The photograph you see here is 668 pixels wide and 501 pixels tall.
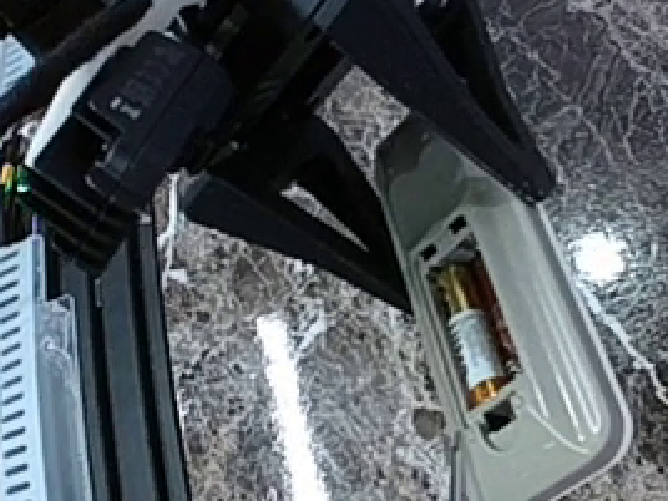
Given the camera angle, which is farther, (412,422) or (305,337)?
(305,337)

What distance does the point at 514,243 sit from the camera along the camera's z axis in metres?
0.220

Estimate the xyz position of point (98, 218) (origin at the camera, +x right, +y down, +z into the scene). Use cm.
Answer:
(-4.6, -0.6, 16.3)

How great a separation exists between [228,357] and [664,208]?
237 millimetres

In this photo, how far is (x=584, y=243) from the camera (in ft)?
1.337

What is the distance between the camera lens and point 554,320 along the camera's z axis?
20.6cm

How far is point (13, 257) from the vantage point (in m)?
0.531

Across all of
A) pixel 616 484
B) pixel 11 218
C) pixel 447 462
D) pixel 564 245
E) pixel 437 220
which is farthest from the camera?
pixel 11 218

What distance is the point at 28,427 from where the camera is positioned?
0.472 m

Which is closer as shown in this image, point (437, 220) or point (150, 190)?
point (150, 190)

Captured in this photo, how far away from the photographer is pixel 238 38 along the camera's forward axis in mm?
223

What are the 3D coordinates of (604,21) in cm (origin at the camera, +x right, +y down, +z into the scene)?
(15.2, -13.3, 46.1)

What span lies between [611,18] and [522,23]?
52 mm

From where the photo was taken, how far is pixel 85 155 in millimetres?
163

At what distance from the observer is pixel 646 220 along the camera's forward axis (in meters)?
0.402

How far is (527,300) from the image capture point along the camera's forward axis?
21.1cm

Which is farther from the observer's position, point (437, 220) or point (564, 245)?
point (564, 245)

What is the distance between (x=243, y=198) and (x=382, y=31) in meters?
0.067

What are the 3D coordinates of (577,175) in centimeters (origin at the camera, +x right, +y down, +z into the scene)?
(12.4, -3.9, 42.5)

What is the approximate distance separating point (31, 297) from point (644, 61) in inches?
15.27

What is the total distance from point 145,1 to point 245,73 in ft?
0.174

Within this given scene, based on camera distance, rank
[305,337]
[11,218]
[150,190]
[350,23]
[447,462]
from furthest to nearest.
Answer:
1. [11,218]
2. [305,337]
3. [447,462]
4. [350,23]
5. [150,190]

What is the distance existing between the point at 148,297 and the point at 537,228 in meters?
0.310
